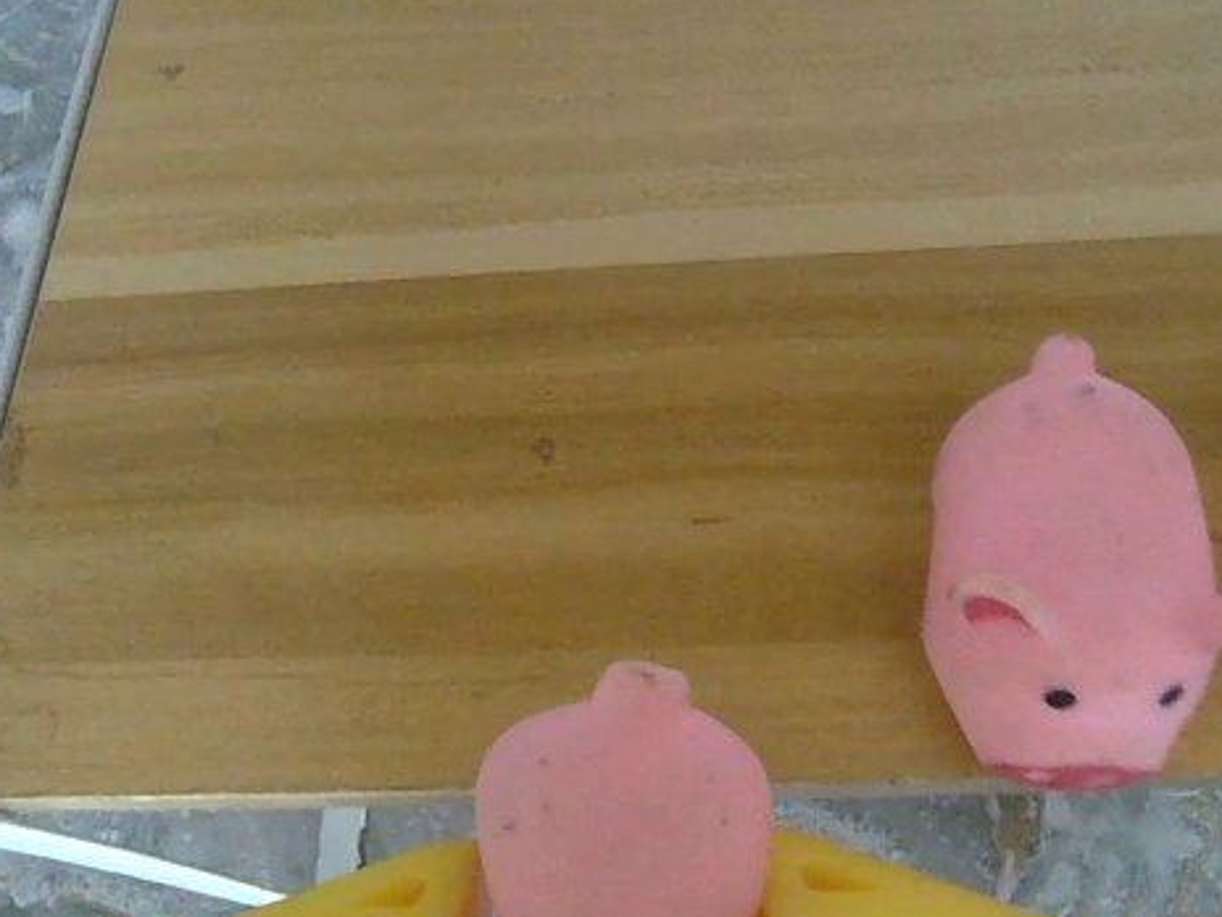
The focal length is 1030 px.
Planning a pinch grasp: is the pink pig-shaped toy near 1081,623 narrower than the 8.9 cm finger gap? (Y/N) Y.
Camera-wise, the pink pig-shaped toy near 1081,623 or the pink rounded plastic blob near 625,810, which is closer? The pink rounded plastic blob.
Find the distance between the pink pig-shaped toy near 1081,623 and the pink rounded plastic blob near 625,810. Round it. Approx. 6 cm.
